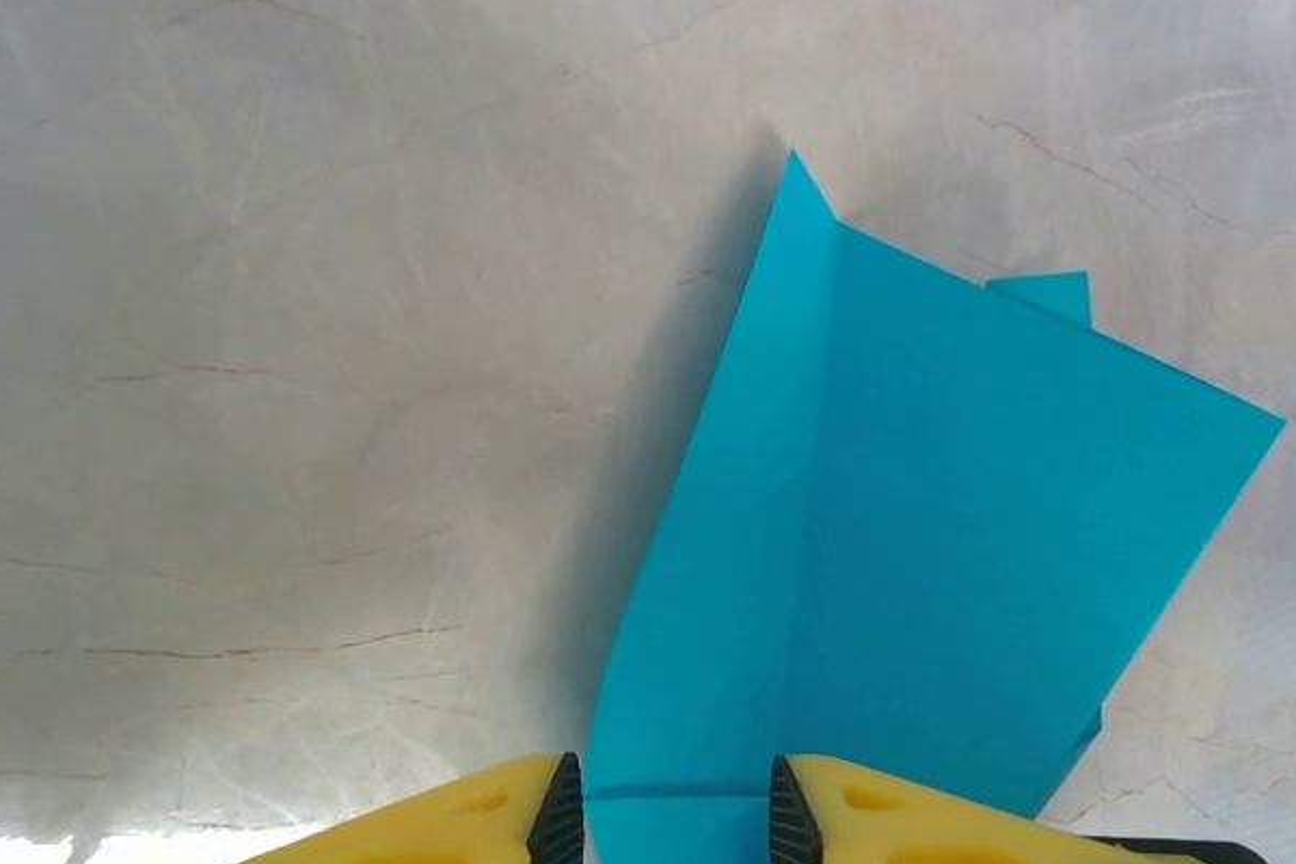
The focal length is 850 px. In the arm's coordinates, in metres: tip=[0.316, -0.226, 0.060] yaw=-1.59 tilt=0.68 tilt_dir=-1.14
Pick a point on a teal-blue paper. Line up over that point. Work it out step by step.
Teal-blue paper: pixel (947, 497)
Going straight down, the gripper lands at: (507, 677)
Error right in the picture ≈ 0.069 m
Error up in the picture ≈ 0.023 m
Picture right, in the arm's axes = (cos(yaw), sin(yaw)) = (cos(-1.59), sin(-1.59)) = (-0.019, -1.000)
Picture up, in the arm's axes = (-sin(yaw), cos(yaw)) = (1.000, -0.019)
Move = error right × picture right + error up × picture up = 0.069 × (-0.019, -1.000) + 0.023 × (1.000, -0.019) = (0.022, -0.069) m
Target = tip + move = (0.316, -0.226) + (0.022, -0.069) = (0.338, -0.295) m
Distance to move = √(0.022² + (-0.069)²) = 0.072 m
Already lined up (within 0.02 m)? 0.072 ≥ 0.02, so no
